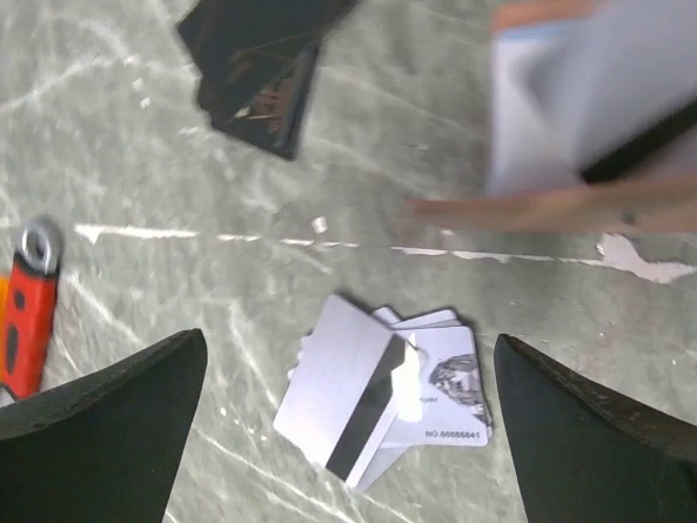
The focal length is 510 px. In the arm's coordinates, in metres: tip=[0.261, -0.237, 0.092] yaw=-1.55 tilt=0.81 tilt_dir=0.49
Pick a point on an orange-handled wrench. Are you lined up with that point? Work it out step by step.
Orange-handled wrench: at (28, 308)
Spot straight below the gripper: (435, 296)
Offset right in the image ≈ -0.272 m
Offset up in the image ≈ -0.032 m
Image right, in the arm's axes = (cos(yaw), sin(yaw)) = (cos(-1.55), sin(-1.55)) = (0.021, -1.000)
Image up, in the arm's axes = (-sin(yaw), cos(yaw)) = (1.000, 0.021)
Move = offset right · image right + offset up · image up = -0.272 · (0.021, -1.000) + (-0.032) · (1.000, 0.021) = (-0.038, 0.271) m
Target = tip + move = (0.261, -0.237) + (-0.038, 0.271) = (0.223, 0.034) m
Length of the move = √((-0.038)² + 0.271²) = 0.274 m
Lined up (within 0.02 m)? 0.274 ≥ 0.02, so no
